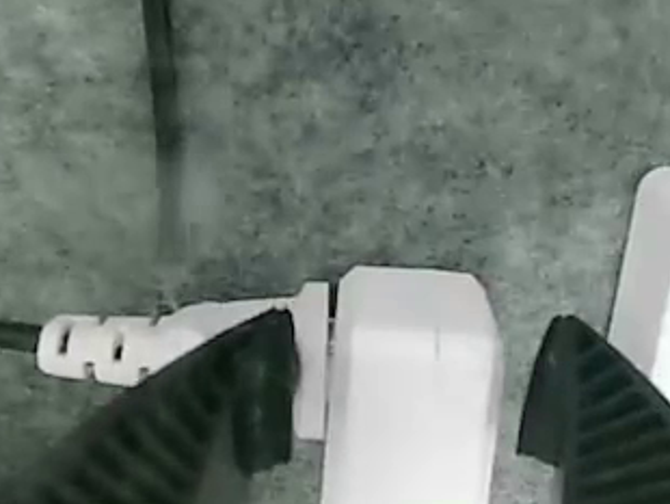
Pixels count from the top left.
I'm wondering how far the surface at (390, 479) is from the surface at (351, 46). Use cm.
about 5.6 cm
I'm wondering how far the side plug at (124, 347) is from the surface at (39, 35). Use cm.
about 4.3 cm
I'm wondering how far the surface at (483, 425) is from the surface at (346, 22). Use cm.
about 5.5 cm
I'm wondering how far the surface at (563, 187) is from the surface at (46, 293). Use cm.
about 7.3 cm
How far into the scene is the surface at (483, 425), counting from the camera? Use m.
about 0.128 m
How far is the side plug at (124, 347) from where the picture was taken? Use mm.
about 134 mm
